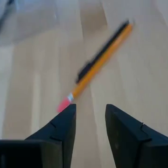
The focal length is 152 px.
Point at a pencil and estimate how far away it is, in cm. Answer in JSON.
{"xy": [97, 68], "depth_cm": 23.7}
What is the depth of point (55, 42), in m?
0.285
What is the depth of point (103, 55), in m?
0.244
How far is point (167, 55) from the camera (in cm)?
22.3
